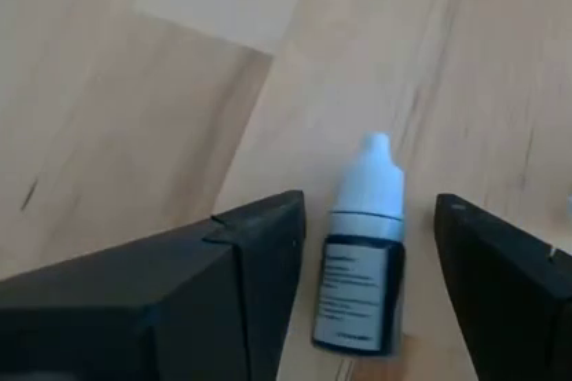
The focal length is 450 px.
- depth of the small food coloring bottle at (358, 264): 9 centimetres
